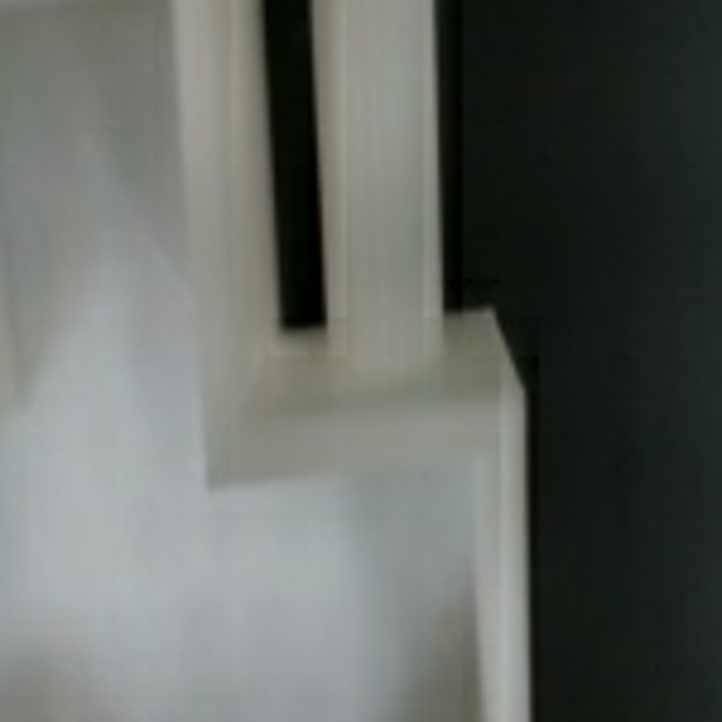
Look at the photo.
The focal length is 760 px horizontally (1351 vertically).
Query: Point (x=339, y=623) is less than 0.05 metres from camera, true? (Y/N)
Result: N
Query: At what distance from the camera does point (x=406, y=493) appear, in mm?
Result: Around 110 millimetres
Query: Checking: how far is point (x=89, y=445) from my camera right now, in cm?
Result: Around 11.2 centimetres
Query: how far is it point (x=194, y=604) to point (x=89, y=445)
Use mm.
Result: Around 19 millimetres
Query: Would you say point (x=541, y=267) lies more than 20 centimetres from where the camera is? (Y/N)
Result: N
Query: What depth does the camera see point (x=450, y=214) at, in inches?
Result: Around 4.3 inches
